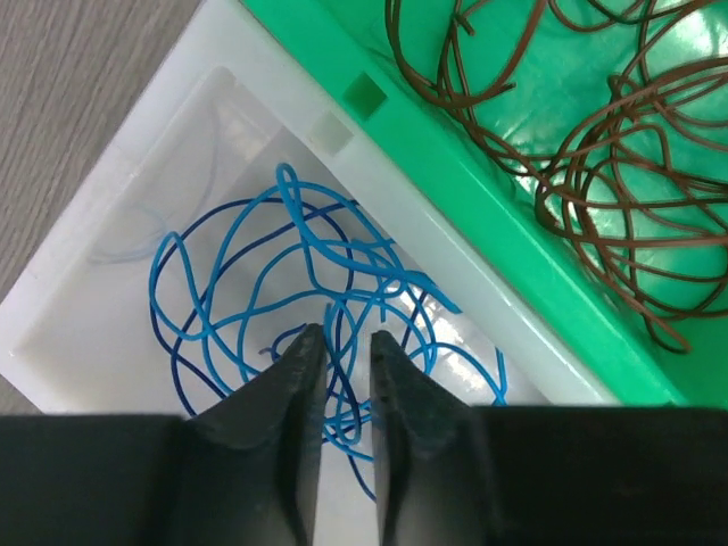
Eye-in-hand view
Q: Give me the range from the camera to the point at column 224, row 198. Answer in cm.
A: It's roughly 17.7 cm from the lens.
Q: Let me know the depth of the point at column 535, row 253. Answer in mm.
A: Roughly 97 mm from the viewpoint.
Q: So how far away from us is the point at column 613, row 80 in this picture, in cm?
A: Close to 14.8 cm.
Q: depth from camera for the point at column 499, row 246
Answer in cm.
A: Roughly 9.7 cm.
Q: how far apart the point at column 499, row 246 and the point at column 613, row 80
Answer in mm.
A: About 87 mm, straight-line.
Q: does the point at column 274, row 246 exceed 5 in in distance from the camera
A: yes
